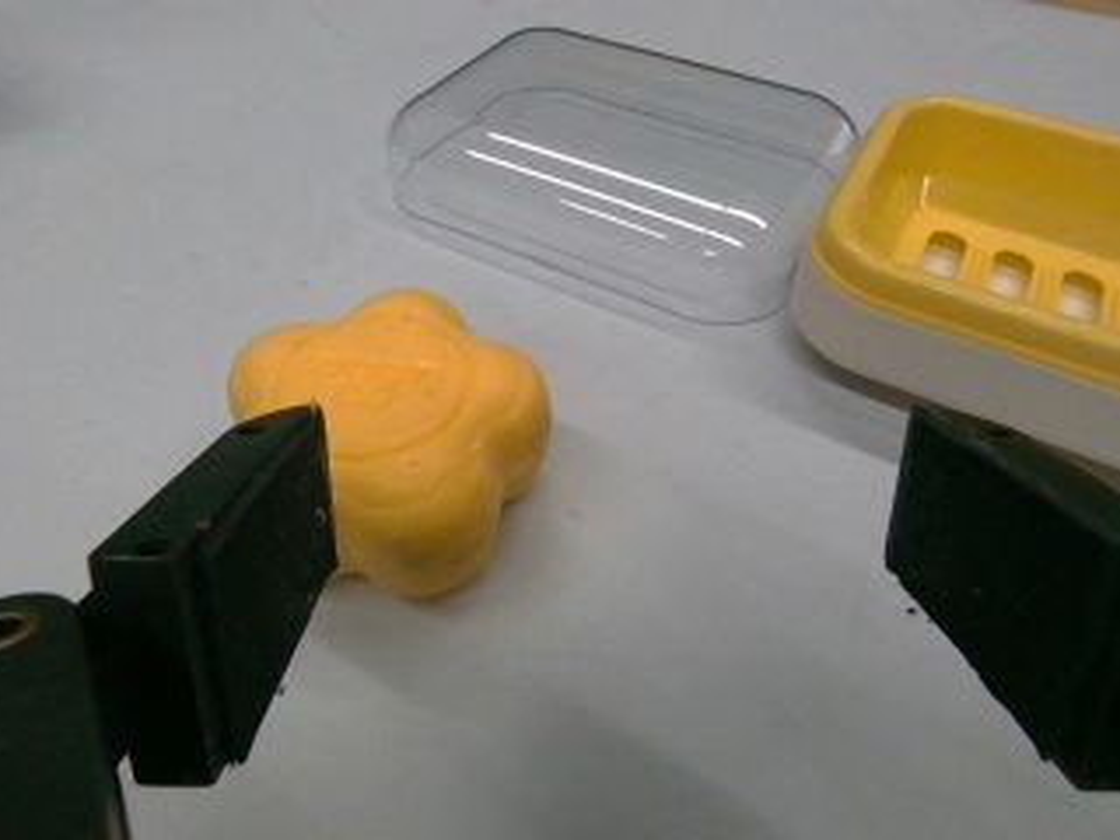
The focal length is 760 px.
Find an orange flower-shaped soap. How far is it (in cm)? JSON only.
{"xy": [400, 428], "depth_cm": 13.4}
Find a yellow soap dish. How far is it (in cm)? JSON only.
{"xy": [1065, 264], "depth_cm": 20.4}
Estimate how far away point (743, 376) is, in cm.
19.1
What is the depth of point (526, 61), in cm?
30.1
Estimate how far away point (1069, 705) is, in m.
0.07
